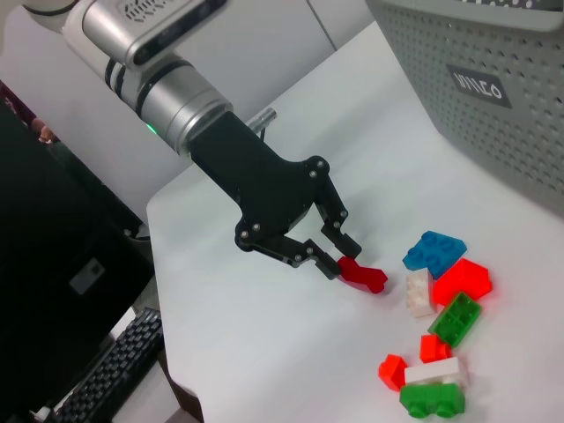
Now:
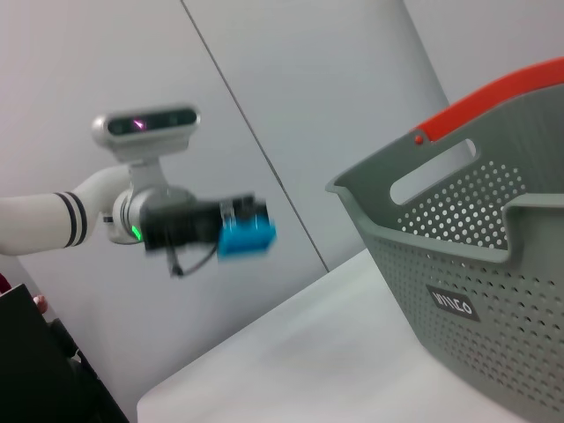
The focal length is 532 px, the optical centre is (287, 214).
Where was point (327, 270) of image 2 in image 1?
[334, 48]
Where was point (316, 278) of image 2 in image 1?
[323, 59]
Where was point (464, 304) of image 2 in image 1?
[493, 87]
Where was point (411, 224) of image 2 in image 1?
out of view
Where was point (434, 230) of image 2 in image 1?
out of view
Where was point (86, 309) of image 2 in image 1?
[74, 113]
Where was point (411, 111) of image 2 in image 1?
out of view
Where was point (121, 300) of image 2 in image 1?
[109, 101]
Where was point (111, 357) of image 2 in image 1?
[112, 160]
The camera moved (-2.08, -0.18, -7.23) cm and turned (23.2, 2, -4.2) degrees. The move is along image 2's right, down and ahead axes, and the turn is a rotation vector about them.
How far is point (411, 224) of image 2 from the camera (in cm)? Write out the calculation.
Same point in image 1: out of view, so can't triangulate
Depth ≈ 56.5 cm
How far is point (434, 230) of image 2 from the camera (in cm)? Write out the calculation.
Same point in image 1: out of view, so can't triangulate
Depth ≈ 57.1 cm
